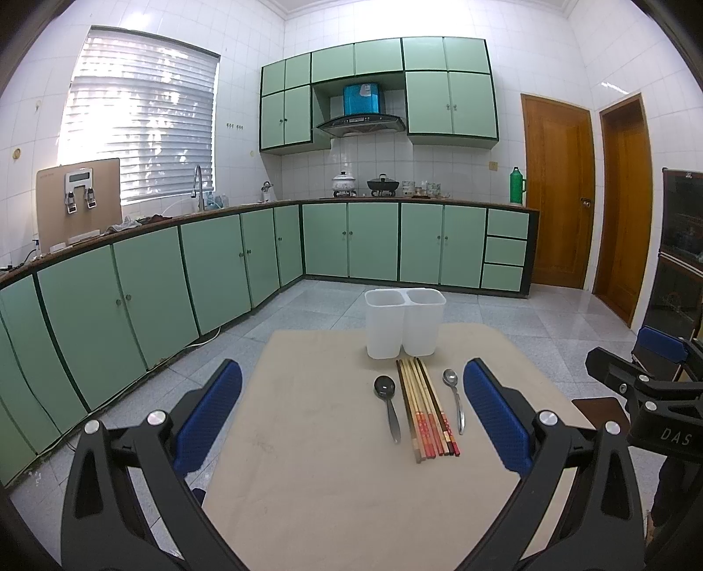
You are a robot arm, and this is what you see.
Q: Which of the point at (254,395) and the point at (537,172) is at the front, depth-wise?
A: point at (254,395)
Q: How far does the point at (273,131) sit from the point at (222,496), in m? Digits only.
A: 2.897
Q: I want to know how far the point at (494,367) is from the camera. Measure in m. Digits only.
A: 0.455
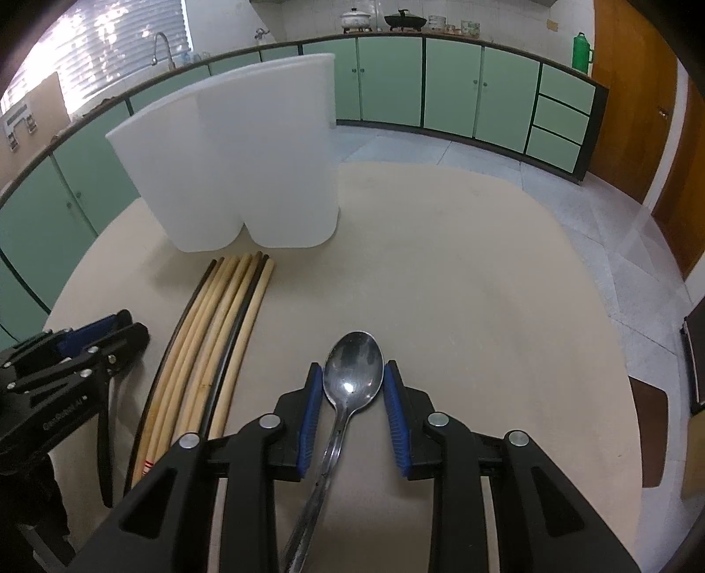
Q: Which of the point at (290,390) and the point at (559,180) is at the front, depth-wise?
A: point at (290,390)
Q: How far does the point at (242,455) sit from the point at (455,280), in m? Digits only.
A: 0.146
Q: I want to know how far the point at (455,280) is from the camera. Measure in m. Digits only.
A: 0.159
